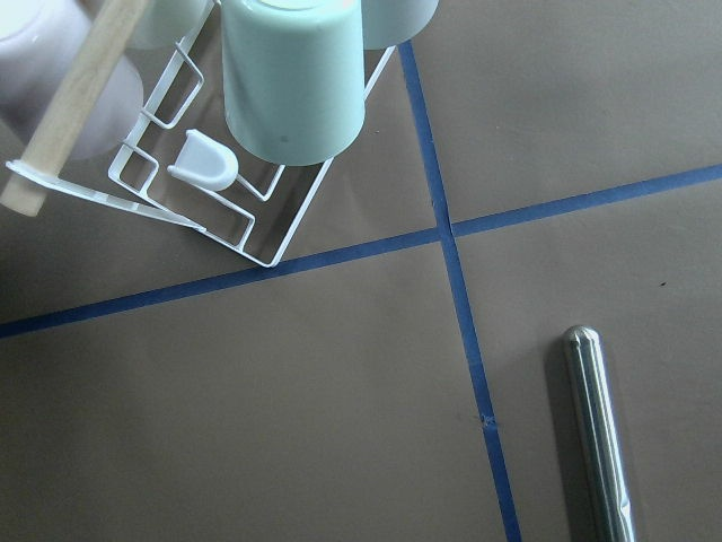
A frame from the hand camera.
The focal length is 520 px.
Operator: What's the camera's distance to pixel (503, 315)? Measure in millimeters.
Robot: The camera is 360 mm from pixel (503, 315).
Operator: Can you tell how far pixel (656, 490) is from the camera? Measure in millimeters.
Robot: The camera is 355 mm from pixel (656, 490).
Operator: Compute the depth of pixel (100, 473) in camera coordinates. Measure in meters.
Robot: Pixel (100, 473) sits about 0.370 m away.
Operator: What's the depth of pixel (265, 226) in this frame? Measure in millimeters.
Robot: It's roughly 365 mm from the lens.
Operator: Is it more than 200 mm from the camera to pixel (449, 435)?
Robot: yes
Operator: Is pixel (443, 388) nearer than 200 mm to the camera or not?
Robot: no
